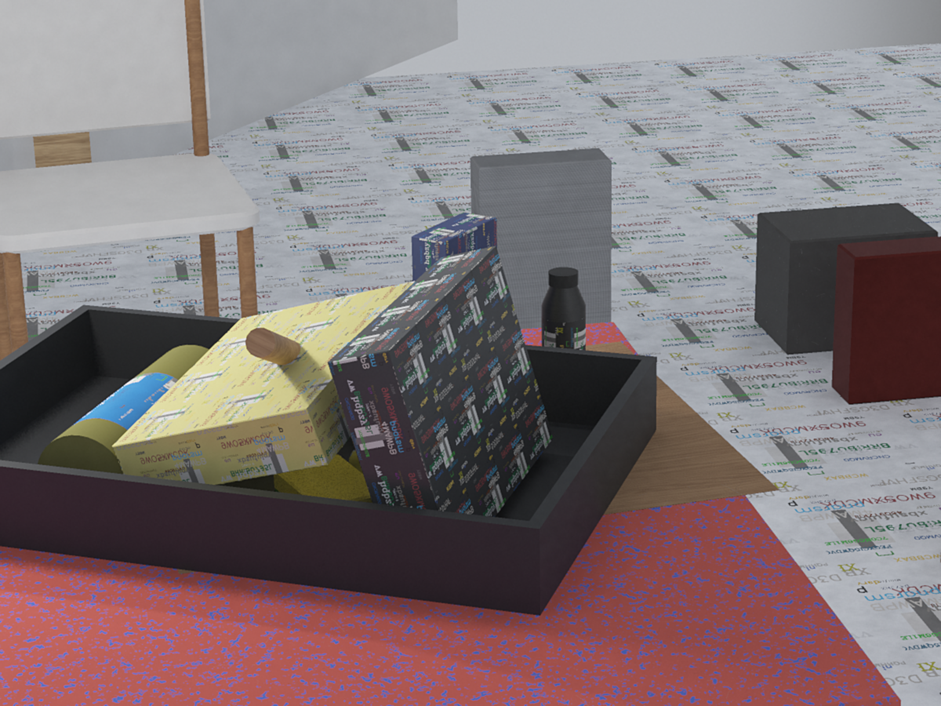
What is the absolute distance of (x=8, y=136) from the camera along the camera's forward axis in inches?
148.47

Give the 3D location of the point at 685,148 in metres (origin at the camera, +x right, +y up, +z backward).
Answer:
(0.565, 0.536, -5.656)

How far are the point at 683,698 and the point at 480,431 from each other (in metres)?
0.354

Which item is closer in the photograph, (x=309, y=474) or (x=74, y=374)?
(x=309, y=474)

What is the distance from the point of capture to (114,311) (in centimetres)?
218.3

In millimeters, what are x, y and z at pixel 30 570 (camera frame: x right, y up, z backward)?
(-366, -181, -1792)

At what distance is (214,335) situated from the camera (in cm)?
215.5

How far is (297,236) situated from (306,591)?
3275 millimetres

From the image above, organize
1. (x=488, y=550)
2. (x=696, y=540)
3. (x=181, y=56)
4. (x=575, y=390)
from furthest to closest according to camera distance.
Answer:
(x=181, y=56) → (x=575, y=390) → (x=696, y=540) → (x=488, y=550)

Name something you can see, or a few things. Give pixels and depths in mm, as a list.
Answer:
- bottle (563, 311): 2143 mm

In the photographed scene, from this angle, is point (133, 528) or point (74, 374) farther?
point (74, 374)

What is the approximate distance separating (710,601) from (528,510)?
22.4 cm

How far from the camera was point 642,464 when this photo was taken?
6.486 feet

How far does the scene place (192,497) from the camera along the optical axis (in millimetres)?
1761

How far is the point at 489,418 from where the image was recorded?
1860 mm

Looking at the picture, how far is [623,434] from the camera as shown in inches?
75.61

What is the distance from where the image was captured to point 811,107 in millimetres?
6050

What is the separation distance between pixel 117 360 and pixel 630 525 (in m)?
0.624
